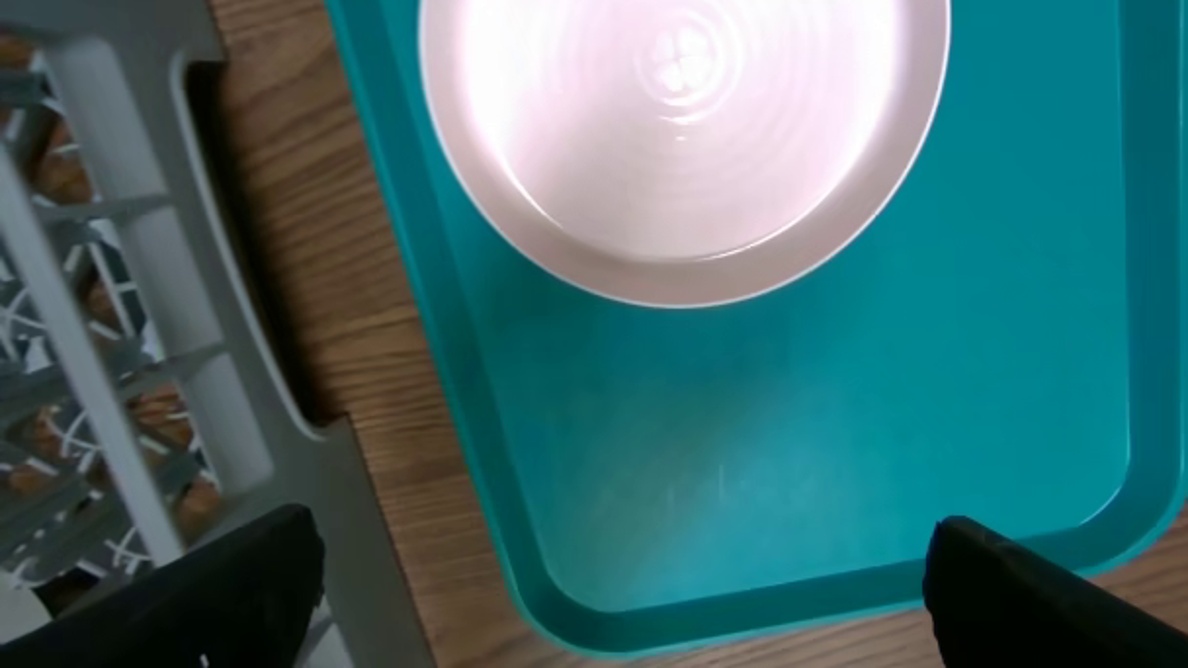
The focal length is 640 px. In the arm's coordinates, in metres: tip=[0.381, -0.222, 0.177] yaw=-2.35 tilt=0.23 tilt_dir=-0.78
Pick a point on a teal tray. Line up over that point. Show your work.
Teal tray: pixel (727, 454)
Where the gripper would land: (625, 303)
Gap right in the picture ≈ 0.048 m
Gap up in the picture ≈ -0.070 m
Picture right, in the arm's axes = (cos(yaw), sin(yaw)) = (cos(-2.35), sin(-2.35)) = (-0.703, -0.711)
Picture up, in the arm's axes = (-sin(yaw), cos(yaw)) = (0.711, -0.703)
Move = gap right × picture right + gap up × picture up = 0.048 × (-0.703, -0.711) + (-0.070) × (0.711, -0.703) = (-0.084, 0.015) m
New position = tip + move = (0.381, -0.222) + (-0.084, 0.015) = (0.297, -0.207) m
Length of the move = √((-0.084)² + 0.015²) = 0.085 m
Lined up already (within 0.02 m)? 0.085 ≥ 0.02, so no
